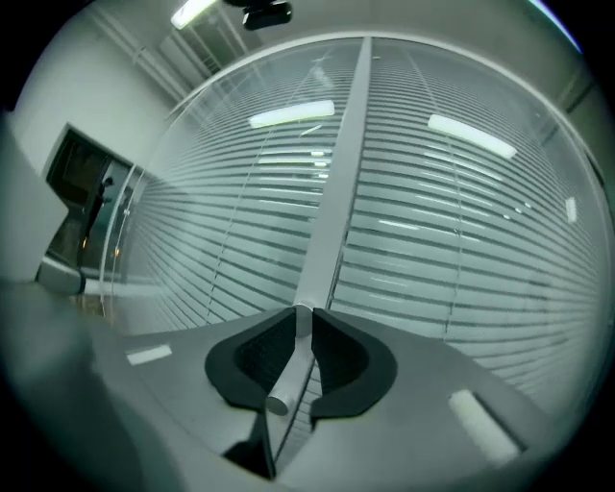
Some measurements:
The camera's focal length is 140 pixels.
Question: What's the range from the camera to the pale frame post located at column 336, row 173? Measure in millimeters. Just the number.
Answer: 184

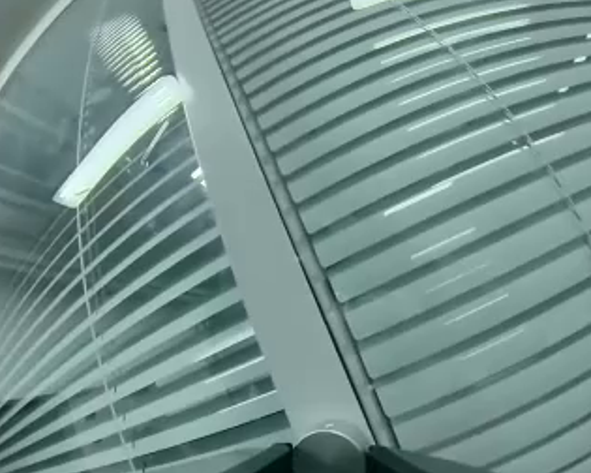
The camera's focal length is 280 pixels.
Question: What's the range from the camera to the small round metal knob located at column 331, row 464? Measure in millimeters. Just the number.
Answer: 84

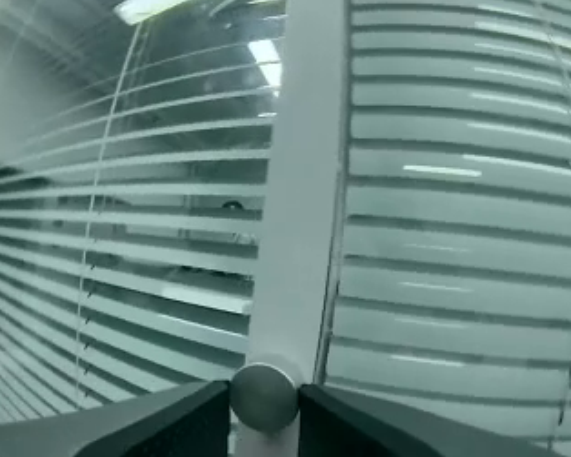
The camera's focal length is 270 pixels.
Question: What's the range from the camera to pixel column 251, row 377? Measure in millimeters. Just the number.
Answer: 103

